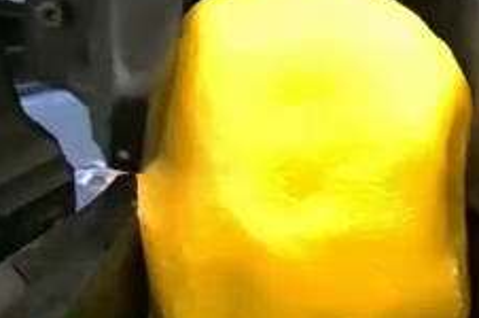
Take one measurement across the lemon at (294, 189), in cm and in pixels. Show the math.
Real size ≈ 4.2 cm
Edge pixels: (140, 188), (460, 192)
Size in pixels = √((460 − 140)² + (192 − 188)²) = 320 px
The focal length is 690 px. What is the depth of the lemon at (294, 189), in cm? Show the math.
Depth = focal length × real size ÷ size in pixels = 690 × 4.2 ÷ 320 = 9.1 cm
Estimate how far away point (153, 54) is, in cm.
9.1
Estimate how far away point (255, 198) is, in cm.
8.3
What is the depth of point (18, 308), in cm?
6.3
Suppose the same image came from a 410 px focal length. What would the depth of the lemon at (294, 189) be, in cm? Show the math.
Depth = focal length × real size ÷ size in pixels = 410 × 4.2 ÷ 320 = 5.4 cm
